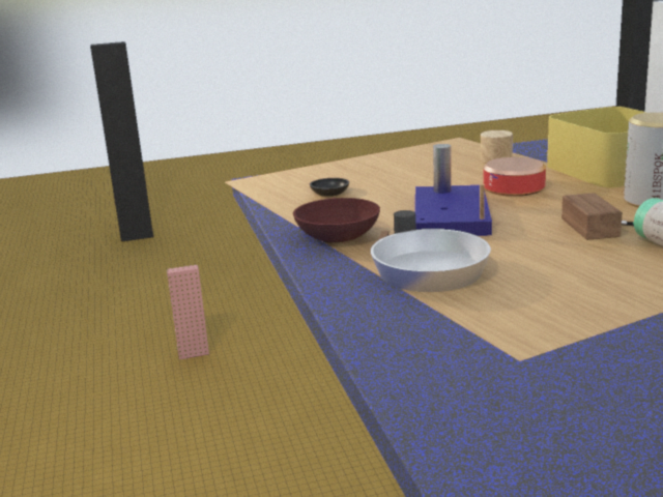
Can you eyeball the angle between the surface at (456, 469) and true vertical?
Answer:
Around 90°.
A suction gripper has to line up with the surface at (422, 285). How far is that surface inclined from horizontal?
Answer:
Around 69°.
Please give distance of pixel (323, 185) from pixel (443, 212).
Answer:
Around 10 inches.
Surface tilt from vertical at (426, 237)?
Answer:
Around 17°.
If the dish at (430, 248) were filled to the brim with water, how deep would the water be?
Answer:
Around 1 inch.
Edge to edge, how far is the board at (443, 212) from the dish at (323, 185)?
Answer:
Around 4 inches.
